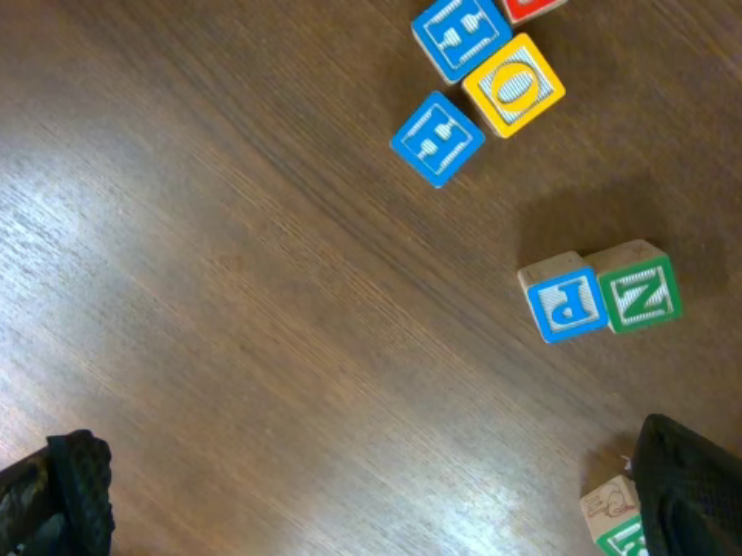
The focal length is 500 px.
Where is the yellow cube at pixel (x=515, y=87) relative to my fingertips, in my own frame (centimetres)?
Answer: right 6.5; up 5.3; forward 14.7
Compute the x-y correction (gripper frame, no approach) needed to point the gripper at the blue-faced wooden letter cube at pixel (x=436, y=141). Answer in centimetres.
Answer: right 3.5; up 3.0
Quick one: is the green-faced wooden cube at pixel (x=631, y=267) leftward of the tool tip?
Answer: no
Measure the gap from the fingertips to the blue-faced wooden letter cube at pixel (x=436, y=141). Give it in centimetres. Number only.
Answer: 15.6
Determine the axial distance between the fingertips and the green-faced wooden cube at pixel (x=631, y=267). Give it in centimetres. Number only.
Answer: 12.7
